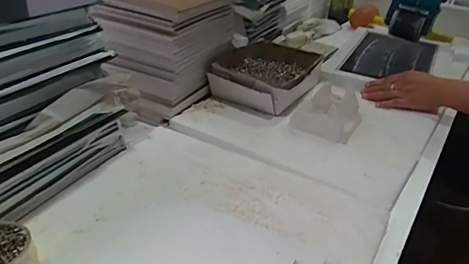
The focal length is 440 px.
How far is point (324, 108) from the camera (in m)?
0.783
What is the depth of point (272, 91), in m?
0.893
